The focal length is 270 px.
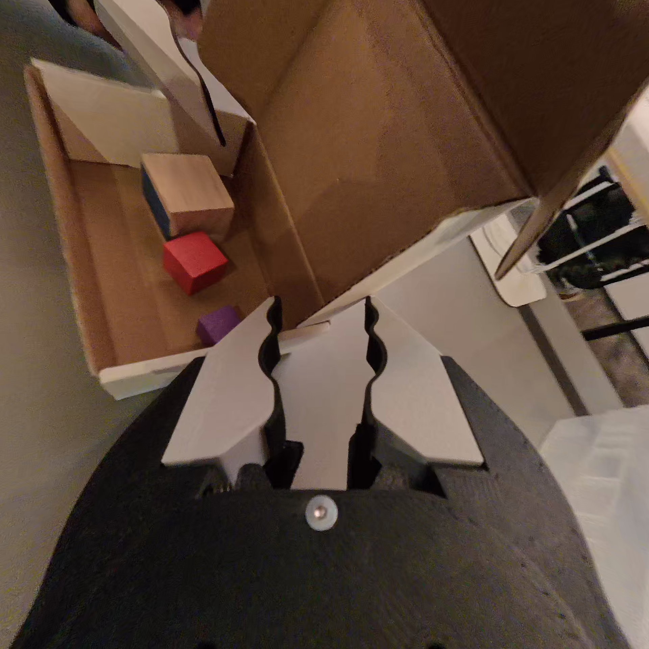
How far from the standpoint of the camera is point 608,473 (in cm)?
22.0

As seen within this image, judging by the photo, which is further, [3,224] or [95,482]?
[3,224]

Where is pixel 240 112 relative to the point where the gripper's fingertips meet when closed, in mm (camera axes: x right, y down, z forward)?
(-79, -185, 104)

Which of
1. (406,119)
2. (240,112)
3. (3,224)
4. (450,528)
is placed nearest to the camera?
(450,528)

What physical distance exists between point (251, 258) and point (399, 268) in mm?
131

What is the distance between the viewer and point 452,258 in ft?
1.18

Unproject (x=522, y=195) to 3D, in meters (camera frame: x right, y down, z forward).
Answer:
(0.065, -0.043, 0.090)

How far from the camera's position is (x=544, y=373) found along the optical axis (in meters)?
0.37

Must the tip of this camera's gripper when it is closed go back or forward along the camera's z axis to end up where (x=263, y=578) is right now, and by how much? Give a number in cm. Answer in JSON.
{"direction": "back", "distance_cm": 11.1}

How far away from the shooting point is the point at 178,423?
0.227ft

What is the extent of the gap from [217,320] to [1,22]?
9.49 inches

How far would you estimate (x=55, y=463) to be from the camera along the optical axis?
0.398 feet

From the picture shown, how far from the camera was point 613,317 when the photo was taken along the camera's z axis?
3258 mm

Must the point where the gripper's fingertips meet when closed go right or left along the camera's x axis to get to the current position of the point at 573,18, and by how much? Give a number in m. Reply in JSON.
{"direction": "right", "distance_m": 0.060}

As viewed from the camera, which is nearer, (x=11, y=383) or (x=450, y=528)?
(x=450, y=528)

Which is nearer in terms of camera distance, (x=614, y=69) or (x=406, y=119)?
(x=614, y=69)

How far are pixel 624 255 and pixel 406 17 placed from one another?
7.243ft

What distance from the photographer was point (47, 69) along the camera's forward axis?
5.11 inches

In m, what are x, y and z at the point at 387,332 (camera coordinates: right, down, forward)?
(0.024, 0.003, 0.104)

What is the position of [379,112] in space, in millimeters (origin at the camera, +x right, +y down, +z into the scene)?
(25, -95, 122)

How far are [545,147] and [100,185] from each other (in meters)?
0.23

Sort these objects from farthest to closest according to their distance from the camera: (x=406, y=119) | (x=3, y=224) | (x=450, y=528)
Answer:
(x=3, y=224)
(x=406, y=119)
(x=450, y=528)

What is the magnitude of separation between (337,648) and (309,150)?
18.2 centimetres

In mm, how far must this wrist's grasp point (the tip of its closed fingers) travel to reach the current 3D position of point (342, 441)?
106

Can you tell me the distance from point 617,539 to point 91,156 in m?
0.40

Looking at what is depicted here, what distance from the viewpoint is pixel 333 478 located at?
0.18m

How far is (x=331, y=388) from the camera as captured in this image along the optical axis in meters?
0.20
